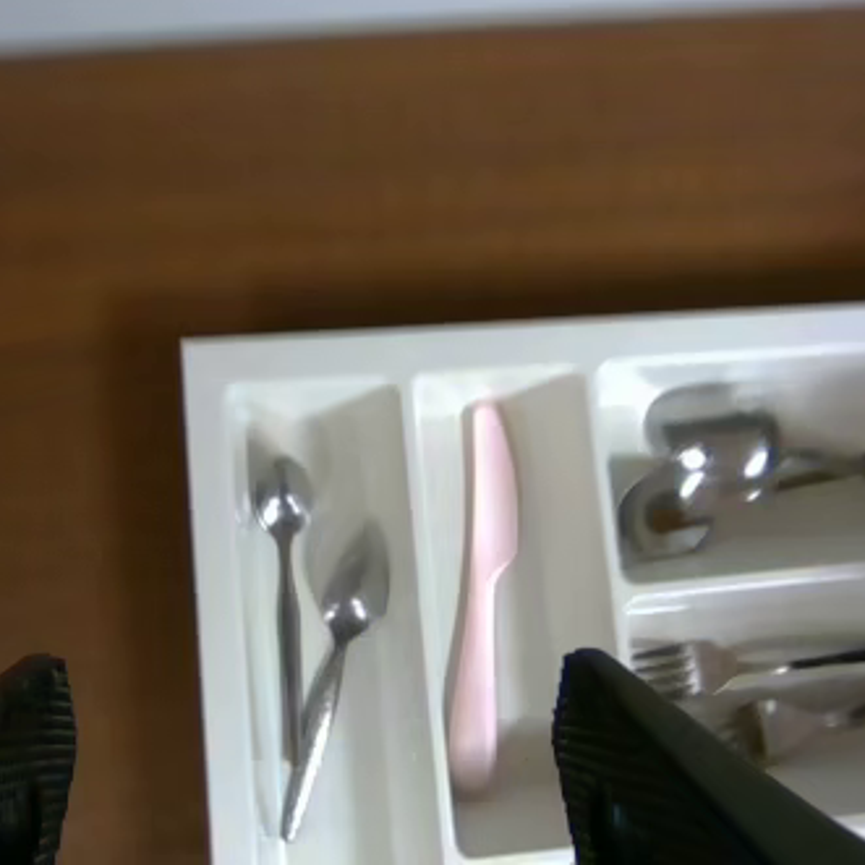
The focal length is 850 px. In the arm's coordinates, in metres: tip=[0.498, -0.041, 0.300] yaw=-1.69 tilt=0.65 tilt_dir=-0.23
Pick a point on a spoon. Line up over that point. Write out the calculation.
Spoon: at (356, 591)
Where the gripper would land: (264, 592)
Offset right in the image ~ 0.040 m
Offset up in the image ~ 0.001 m
Image right, in the arm's axes = (cos(yaw), sin(yaw)) = (cos(-1.69), sin(-1.69)) = (-0.119, -0.993)
Image up, in the arm's axes = (-sin(yaw), cos(yaw)) = (0.993, -0.119)
Move = offset right * image right + offset up * image up = 0.040 * (-0.119, -0.993) + 0.001 * (0.993, -0.119) = (-0.004, -0.040) m
New position = tip + move = (0.498, -0.041) + (-0.004, -0.040) = (0.494, -0.081) m
Distance to move = sqrt((-0.004)**2 + (-0.040)**2) = 0.040 m
Already lined up (within 0.02 m)? 0.040 >= 0.02, so no
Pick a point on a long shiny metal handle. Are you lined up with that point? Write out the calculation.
Long shiny metal handle: at (327, 683)
Where the gripper would land: (264, 592)
Offset right in the image ~ 0.029 m
Offset up in the image ~ -0.041 m
Image right, in the arm's axes = (cos(yaw), sin(yaw)) = (cos(-1.69), sin(-1.69)) = (-0.119, -0.993)
Image up, in the arm's axes = (-sin(yaw), cos(yaw)) = (0.993, -0.119)
Move = offset right * image right + offset up * image up = 0.029 * (-0.119, -0.993) + (-0.041) * (0.993, -0.119) = (-0.044, -0.024) m
New position = tip + move = (0.498, -0.041) + (-0.044, -0.024) = (0.454, -0.065) m
Distance to move = sqrt((-0.044)**2 + (-0.024)**2) = 0.050 m
Lined up (within 0.02 m)? 0.050 >= 0.02, so no
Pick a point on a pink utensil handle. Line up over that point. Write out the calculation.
Pink utensil handle: at (471, 733)
Where the gripper would land: (264, 592)
Offset right in the image ~ 0.095 m
Offset up in the image ~ -0.062 m
Image right, in the arm's axes = (cos(yaw), sin(yaw)) = (cos(-1.69), sin(-1.69)) = (-0.119, -0.993)
Image up, in the arm's axes = (-sin(yaw), cos(yaw)) = (0.993, -0.119)
Move = offset right * image right + offset up * image up = 0.095 * (-0.119, -0.993) + (-0.062) * (0.993, -0.119) = (-0.073, -0.087) m
New position = tip + move = (0.498, -0.041) + (-0.073, -0.087) = (0.425, -0.128) m
Distance to move = sqrt((-0.073)**2 + (-0.087)**2) = 0.114 m
Already lined up (within 0.02 m)? 0.114 >= 0.02, so no
